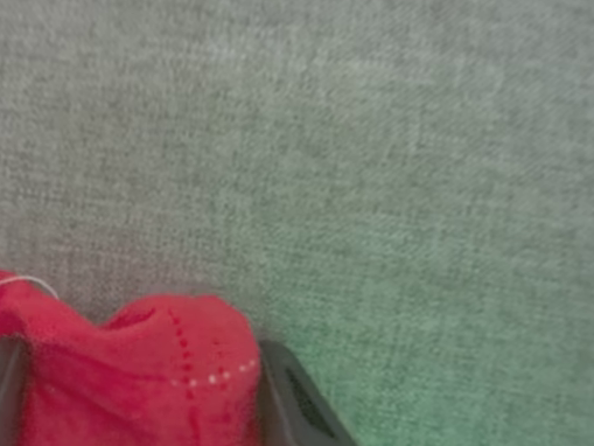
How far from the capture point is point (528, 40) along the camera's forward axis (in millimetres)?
118

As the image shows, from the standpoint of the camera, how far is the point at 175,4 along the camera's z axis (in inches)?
4.05

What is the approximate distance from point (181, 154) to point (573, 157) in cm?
6.9

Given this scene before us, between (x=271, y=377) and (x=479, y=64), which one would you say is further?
(x=479, y=64)

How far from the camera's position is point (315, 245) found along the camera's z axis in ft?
0.353

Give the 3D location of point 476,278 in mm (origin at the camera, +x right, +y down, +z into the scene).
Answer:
(30, 10, 113)

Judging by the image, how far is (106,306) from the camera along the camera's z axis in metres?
0.100

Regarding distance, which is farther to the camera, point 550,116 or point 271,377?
point 550,116

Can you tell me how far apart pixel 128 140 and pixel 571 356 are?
3.43 inches

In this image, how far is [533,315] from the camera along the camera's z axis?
0.115 meters

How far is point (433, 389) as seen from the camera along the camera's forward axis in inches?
4.37

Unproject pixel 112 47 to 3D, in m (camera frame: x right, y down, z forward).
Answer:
(-0.032, -0.032, 0.100)

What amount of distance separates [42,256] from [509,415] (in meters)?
0.088

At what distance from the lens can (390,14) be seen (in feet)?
0.366

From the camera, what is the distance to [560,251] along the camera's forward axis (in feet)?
0.383

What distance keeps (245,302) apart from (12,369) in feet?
0.140
